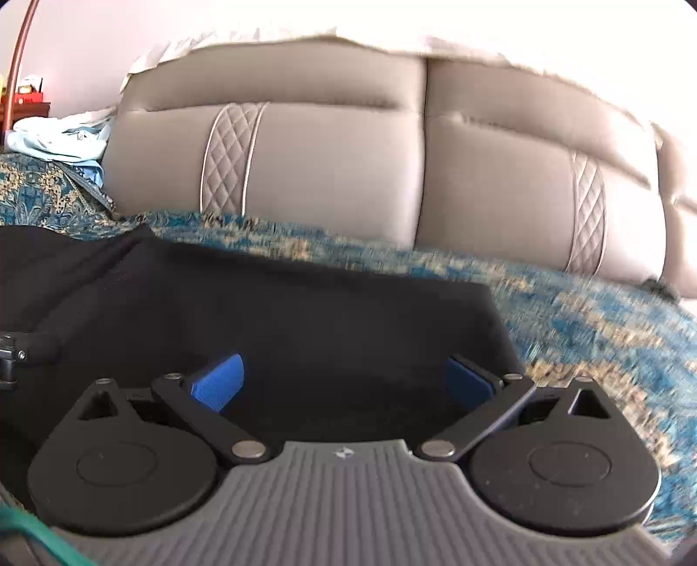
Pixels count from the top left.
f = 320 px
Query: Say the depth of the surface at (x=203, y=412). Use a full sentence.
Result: The depth at the surface at (x=203, y=412) is 7.1 cm.
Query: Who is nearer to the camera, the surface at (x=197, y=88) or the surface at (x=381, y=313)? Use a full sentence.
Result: Of the surface at (x=381, y=313) and the surface at (x=197, y=88), the one nearer the lens is the surface at (x=381, y=313).
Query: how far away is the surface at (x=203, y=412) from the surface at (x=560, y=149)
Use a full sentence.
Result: The actual distance between the surface at (x=560, y=149) and the surface at (x=203, y=412) is close to 70.3 cm.
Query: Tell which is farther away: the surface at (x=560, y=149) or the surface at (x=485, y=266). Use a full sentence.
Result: Of the surface at (x=560, y=149) and the surface at (x=485, y=266), the more remote from the camera is the surface at (x=560, y=149).
